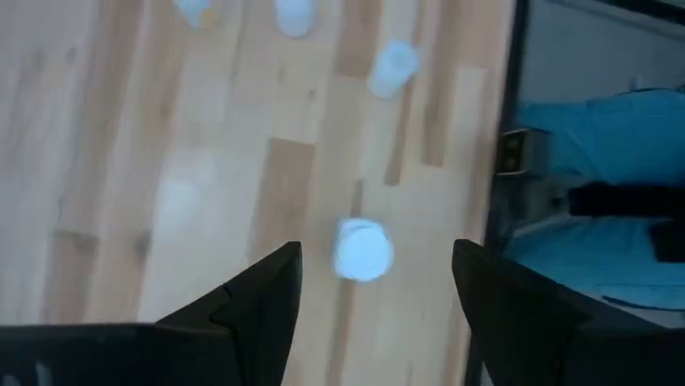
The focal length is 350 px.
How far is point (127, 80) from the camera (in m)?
0.32
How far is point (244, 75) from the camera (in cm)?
33.2
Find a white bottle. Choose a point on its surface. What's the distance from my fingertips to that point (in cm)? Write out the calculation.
Where the fingertips would meet: at (378, 257), depth ≈ 11.0 cm
White bottle: at (298, 19), depth ≈ 30.7 cm
Forward = object depth - fingertip depth = 30.7 - 11.0 = 19.7 cm
Right of the fingertips ≈ -5.3 cm
Down from the fingertips ≈ -17.6 cm
Total distance = sqrt(forward^2 + right^2 + down^2) = sqrt(19.7^2 + (-5.3)^2 + (-17.6)^2) = 26.9 cm
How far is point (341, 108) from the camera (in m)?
0.35
